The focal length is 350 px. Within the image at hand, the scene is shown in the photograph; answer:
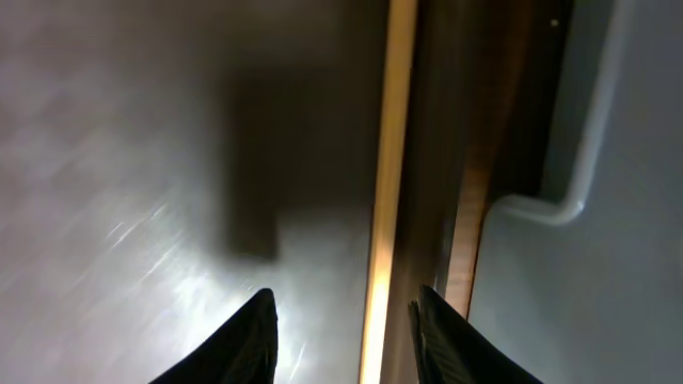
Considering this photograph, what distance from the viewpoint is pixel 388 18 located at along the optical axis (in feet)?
0.317

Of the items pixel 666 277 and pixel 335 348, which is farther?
pixel 335 348

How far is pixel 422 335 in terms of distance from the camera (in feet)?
0.246

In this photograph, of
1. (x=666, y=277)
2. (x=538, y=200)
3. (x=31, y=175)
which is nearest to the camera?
(x=666, y=277)

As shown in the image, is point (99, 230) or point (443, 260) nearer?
point (99, 230)

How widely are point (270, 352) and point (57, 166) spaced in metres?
0.075

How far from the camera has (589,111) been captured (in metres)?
0.084

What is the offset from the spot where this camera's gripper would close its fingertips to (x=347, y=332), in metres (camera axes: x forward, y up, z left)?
(0.024, -0.014, -0.003)

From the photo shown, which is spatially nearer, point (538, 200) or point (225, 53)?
point (225, 53)

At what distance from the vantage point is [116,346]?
4.18 inches

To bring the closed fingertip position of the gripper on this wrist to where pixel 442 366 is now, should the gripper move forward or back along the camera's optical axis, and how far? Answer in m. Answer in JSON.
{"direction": "back", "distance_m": 0.034}

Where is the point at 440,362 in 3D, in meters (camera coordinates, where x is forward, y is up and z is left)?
(0.062, -0.031, -0.018)

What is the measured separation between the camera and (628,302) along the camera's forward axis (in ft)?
0.241

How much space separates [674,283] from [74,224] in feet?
0.464

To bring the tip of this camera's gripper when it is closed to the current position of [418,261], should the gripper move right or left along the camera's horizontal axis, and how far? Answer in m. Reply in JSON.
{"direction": "right", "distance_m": 0.027}

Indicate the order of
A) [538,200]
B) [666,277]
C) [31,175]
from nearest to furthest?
[666,277]
[31,175]
[538,200]

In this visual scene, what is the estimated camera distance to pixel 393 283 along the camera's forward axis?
0.117 m

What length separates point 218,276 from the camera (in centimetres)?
10.6

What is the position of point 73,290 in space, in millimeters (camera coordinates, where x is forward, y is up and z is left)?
(100, -29, 77)

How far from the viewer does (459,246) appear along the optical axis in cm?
11.7

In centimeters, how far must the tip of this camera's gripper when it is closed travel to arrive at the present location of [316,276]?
2.0

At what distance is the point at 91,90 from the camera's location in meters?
0.088

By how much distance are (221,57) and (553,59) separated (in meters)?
0.099

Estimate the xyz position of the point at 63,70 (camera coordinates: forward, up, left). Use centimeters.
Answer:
(8.6, 3.0, 6.9)

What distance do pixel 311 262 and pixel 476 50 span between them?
0.270 feet

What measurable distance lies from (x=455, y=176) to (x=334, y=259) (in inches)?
1.86

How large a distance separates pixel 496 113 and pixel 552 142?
2.0 centimetres
